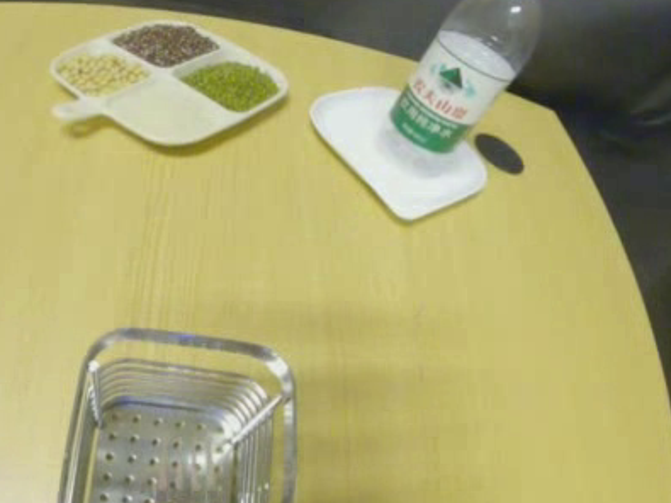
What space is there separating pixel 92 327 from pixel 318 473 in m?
0.160

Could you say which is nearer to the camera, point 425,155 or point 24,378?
point 24,378

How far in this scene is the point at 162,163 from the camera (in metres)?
0.381

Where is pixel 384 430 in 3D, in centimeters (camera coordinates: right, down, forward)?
(3.3, 12.0, 31.7)

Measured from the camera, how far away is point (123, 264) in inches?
12.70

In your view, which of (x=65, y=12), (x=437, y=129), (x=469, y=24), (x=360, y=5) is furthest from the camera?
(x=360, y=5)

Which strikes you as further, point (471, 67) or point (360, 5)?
point (360, 5)

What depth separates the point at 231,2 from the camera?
1.850 feet

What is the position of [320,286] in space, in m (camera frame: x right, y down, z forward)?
(-0.010, 0.026, 0.363)

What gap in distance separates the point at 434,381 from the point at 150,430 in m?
0.186

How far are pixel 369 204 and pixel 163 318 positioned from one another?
0.188 m

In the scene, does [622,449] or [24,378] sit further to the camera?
[622,449]

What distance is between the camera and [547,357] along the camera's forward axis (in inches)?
15.68

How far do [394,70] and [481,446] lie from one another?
429mm

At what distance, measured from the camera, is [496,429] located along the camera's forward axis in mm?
347

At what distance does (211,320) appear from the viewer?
320 mm

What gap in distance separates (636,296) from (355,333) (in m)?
0.312

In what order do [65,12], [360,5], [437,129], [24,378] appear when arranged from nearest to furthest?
[24,378] < [437,129] < [65,12] < [360,5]

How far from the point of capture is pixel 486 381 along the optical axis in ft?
1.198

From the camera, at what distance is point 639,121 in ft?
2.150

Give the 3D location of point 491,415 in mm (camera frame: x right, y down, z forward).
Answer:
(110, 119, 352)

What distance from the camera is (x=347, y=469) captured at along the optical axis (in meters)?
0.293

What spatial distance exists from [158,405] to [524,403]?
0.826ft
